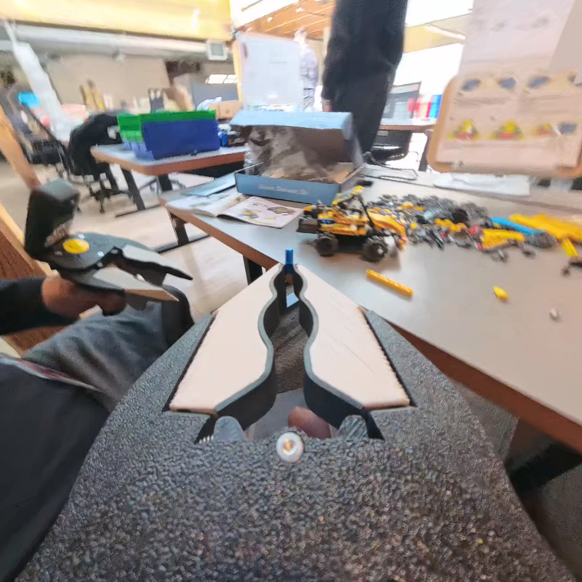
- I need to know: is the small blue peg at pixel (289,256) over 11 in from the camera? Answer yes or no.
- no
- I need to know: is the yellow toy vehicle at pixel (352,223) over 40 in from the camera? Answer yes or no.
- no
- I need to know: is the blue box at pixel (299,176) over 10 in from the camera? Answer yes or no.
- yes
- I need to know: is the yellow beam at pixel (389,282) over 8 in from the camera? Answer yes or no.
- yes
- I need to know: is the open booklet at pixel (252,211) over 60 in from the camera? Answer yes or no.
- no
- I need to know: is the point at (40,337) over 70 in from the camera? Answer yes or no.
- no
